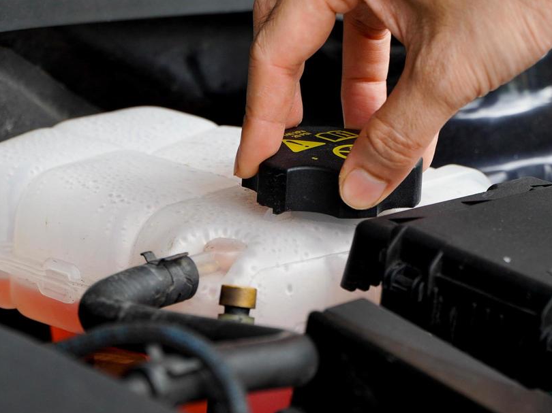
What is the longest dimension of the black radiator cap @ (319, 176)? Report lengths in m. 0.081 m.
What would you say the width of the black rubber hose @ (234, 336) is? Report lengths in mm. 22 mm.
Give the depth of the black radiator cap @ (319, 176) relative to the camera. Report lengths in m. 0.698 m.
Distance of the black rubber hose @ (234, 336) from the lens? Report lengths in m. 0.533 m.
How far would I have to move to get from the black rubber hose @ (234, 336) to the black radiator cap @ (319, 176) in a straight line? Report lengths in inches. 7.2 in.
